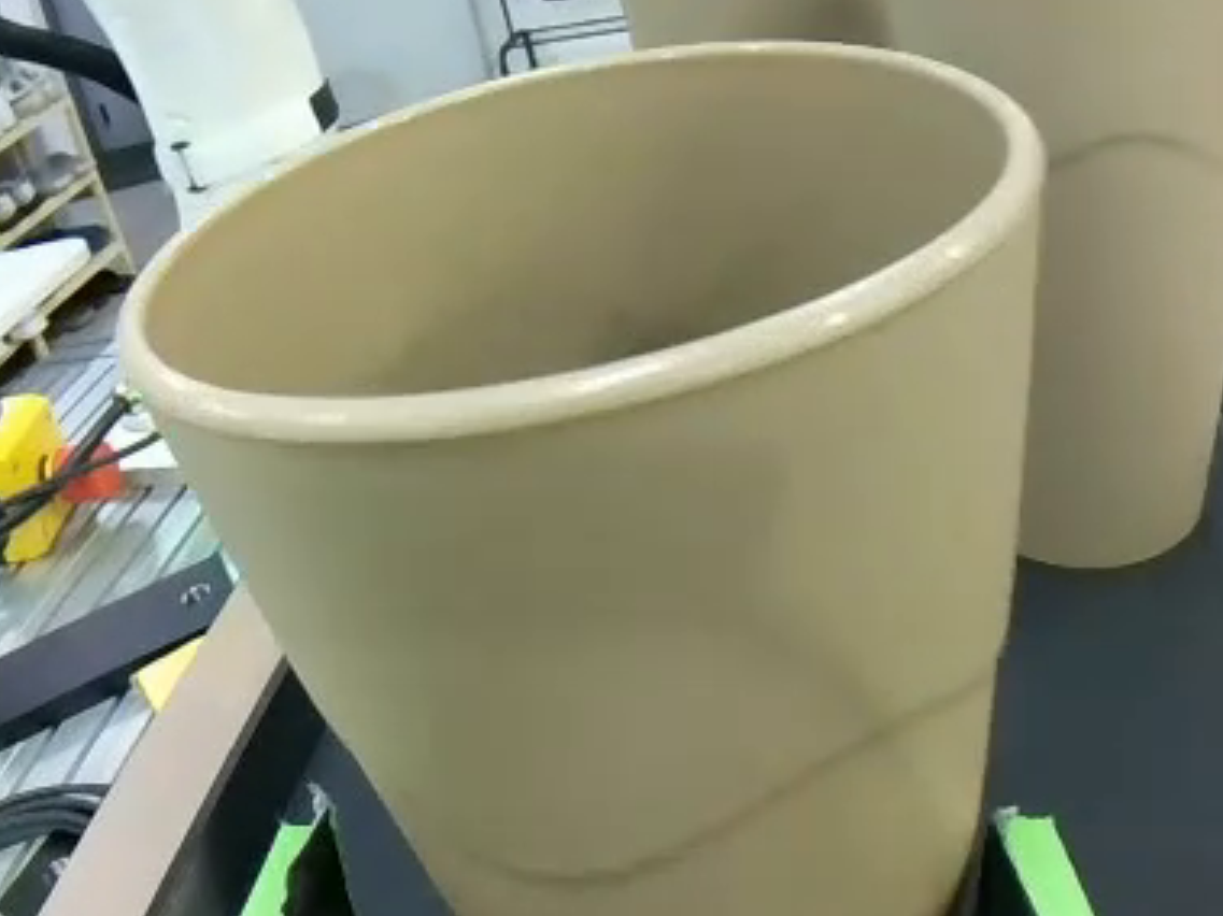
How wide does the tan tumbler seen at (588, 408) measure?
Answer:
My estimate is 0.069 metres.
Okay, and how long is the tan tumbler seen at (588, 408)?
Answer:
0.114 metres.
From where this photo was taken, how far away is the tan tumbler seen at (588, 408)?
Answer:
The depth is 0.072 metres.
